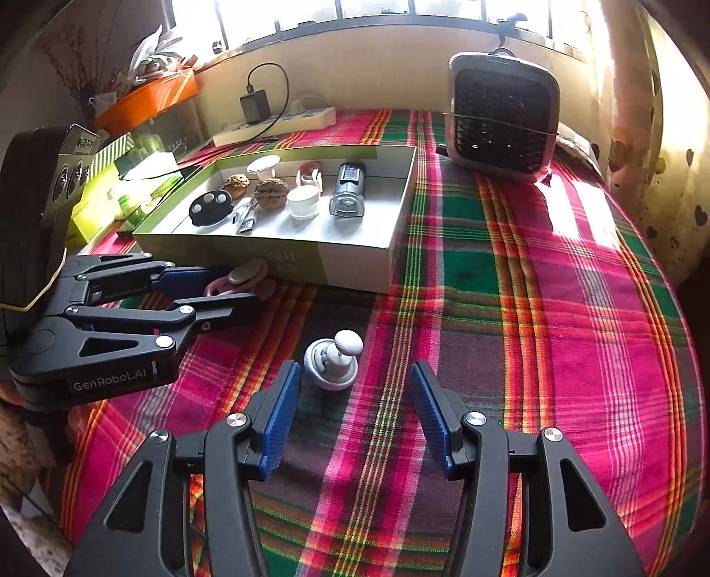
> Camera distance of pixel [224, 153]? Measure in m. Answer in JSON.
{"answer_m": 0.410}
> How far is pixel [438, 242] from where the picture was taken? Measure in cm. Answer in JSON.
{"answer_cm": 18.4}
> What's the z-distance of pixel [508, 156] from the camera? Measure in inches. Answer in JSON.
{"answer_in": 8.2}
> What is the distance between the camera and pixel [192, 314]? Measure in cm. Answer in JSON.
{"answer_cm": 11.1}
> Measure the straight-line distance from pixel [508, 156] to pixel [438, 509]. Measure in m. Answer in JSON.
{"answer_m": 0.282}
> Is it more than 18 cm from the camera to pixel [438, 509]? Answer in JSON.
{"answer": false}
